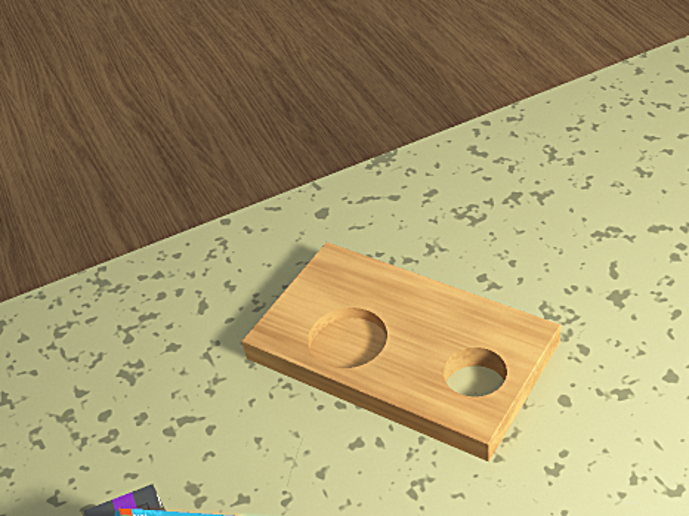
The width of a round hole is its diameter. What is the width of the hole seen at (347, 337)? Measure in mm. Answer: 44
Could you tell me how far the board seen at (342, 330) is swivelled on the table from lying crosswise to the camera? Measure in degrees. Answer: 32
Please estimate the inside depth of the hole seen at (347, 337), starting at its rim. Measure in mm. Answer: 9
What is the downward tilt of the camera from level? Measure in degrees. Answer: 44
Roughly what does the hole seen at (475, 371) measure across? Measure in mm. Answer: 33
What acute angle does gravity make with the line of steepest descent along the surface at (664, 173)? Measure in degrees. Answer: 90
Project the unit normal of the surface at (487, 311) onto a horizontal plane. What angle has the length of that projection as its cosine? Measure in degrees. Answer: 90
